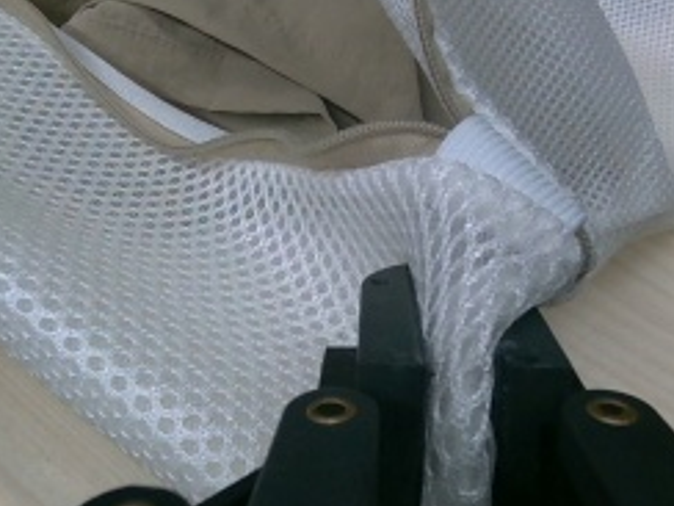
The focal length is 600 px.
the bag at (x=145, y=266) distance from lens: 16.0 cm
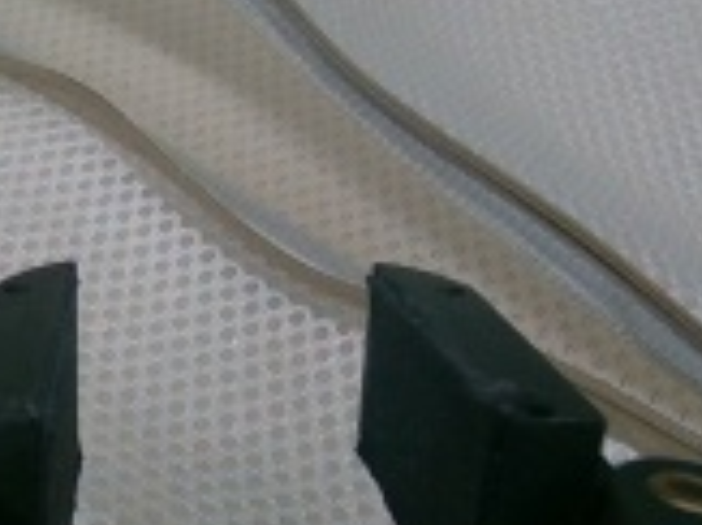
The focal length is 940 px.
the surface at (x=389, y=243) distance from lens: 17.9 cm
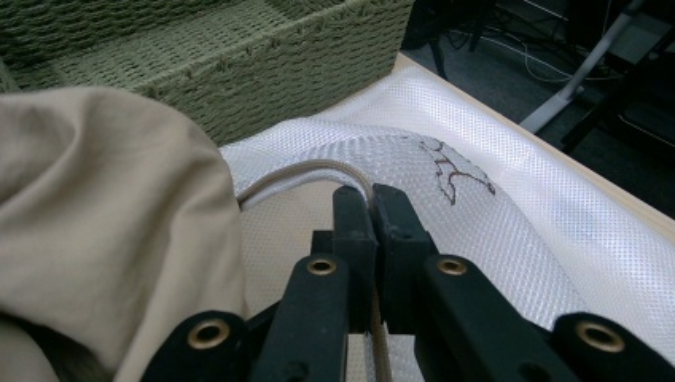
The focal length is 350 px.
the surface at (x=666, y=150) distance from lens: 78.1 cm
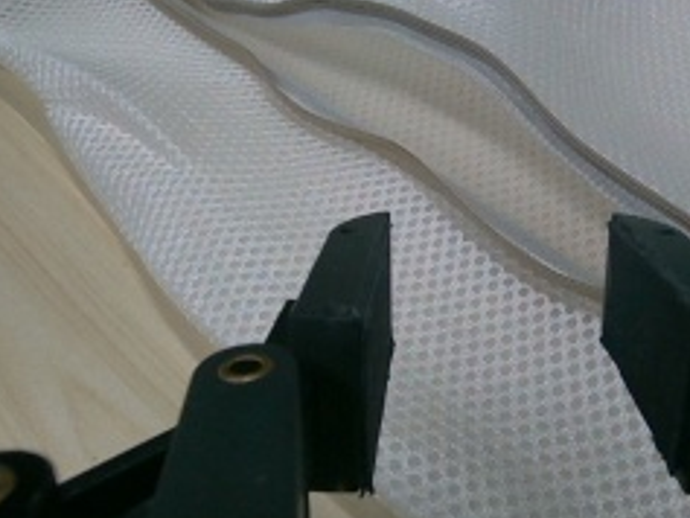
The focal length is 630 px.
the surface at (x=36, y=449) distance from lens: 17.5 cm
